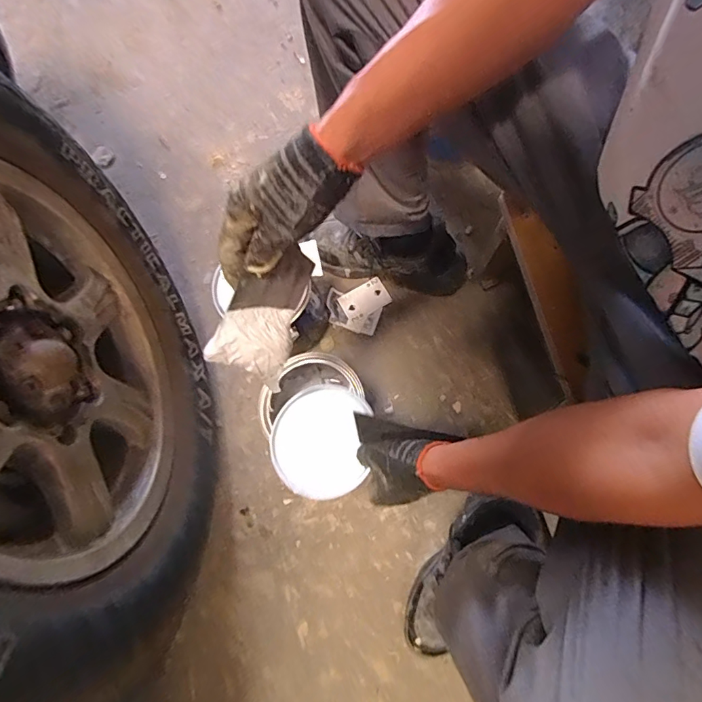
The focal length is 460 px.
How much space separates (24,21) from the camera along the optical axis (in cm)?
108.8

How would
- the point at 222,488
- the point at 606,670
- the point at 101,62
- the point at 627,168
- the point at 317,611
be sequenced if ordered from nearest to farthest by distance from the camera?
the point at 606,670 < the point at 627,168 < the point at 317,611 < the point at 222,488 < the point at 101,62

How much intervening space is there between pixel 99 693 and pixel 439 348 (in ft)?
2.002

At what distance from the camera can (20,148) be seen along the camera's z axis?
20.70 inches

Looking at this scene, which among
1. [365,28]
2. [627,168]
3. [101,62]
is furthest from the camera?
[101,62]

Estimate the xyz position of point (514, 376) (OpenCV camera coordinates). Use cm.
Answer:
(27.8, 4.4, 75.8)

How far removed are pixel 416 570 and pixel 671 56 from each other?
69.3 centimetres

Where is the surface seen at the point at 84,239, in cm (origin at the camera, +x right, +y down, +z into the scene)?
(-33.9, -14.3, 62.4)

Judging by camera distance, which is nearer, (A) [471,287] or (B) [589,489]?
(B) [589,489]

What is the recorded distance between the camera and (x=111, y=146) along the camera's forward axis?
3.257 ft

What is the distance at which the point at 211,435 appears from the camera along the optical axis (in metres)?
0.731

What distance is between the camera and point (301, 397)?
625 mm

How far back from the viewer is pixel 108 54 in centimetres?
105.2

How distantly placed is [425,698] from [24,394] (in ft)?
2.108

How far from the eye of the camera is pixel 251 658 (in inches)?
27.52

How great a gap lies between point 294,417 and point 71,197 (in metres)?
0.386

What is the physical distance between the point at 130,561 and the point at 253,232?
1.201 ft

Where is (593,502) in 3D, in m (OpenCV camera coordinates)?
(0.164, 0.102, 0.299)

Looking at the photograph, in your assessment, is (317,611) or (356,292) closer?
(317,611)

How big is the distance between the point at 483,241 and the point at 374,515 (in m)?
0.509

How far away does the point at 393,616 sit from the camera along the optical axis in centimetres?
69.6

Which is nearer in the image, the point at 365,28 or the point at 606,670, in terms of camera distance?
the point at 606,670

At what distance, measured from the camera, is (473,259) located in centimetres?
81.7
